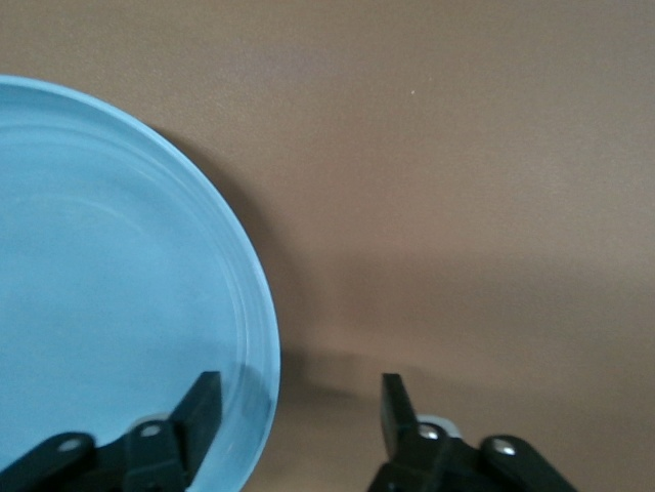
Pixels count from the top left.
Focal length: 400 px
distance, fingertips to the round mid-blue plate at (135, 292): 8 centimeters
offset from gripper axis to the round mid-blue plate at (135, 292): 7 centimeters left, 4 centimeters up
